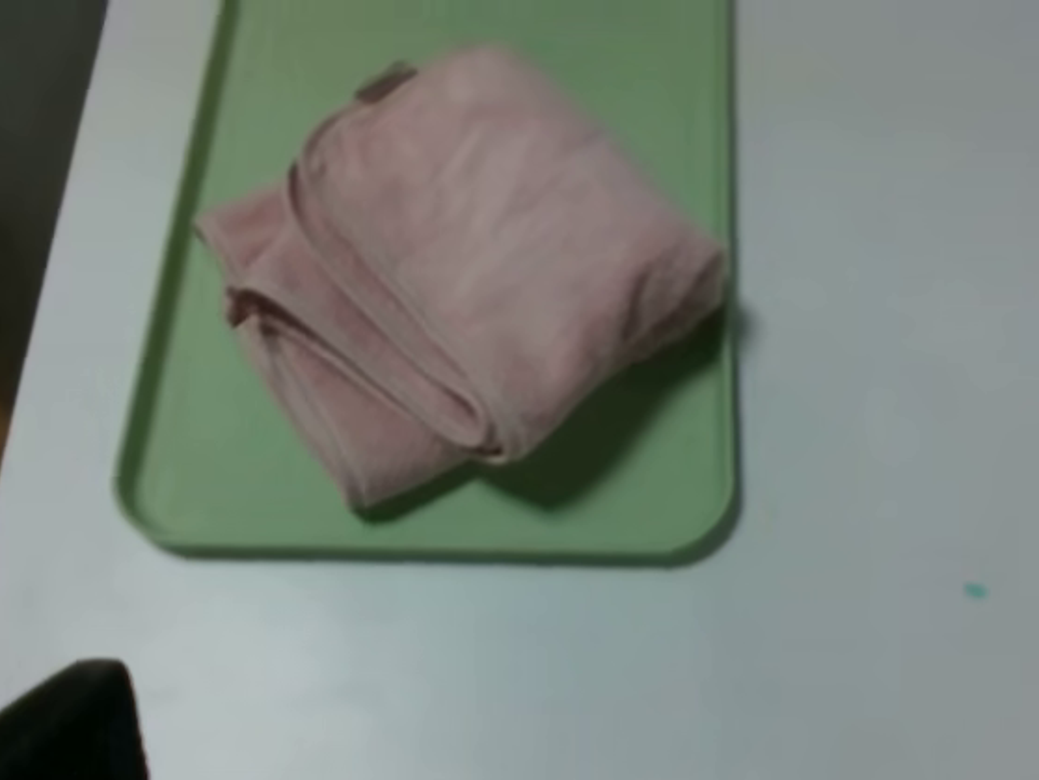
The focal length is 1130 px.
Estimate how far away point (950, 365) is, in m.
0.490
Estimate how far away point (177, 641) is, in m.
0.455
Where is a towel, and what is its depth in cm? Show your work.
Location: (462, 259)
Edge pixels: (276, 399), (615, 143)
Apparent span = √((615 - 276)² + (399 - 143)²) = 425 px
Physical span ≈ 18.0 cm
Depth = focal length × physical span / apparent span = 1130 × 18.0 / 425 = 47.9 cm
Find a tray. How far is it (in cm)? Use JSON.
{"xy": [647, 110], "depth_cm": 54.8}
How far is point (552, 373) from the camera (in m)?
0.429
